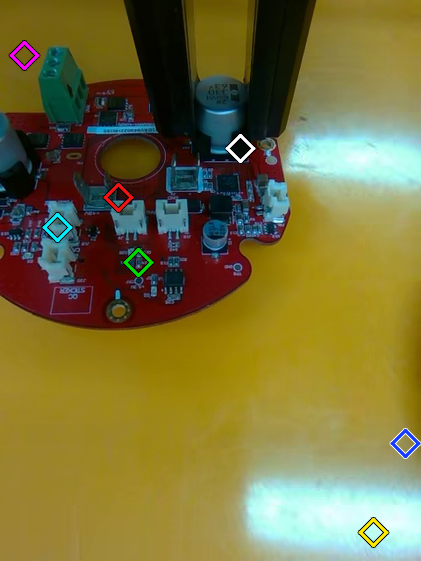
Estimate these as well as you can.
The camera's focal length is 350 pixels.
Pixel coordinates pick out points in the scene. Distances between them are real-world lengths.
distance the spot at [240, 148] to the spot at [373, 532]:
11 centimeters
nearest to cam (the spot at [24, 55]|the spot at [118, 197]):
The spot at [118, 197]
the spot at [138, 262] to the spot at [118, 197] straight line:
2 centimeters
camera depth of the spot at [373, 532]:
8 centimeters
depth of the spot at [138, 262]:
9 centimeters
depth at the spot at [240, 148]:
10 centimeters
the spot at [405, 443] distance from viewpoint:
9 centimeters
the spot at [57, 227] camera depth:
9 centimeters
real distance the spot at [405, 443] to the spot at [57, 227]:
10 centimeters
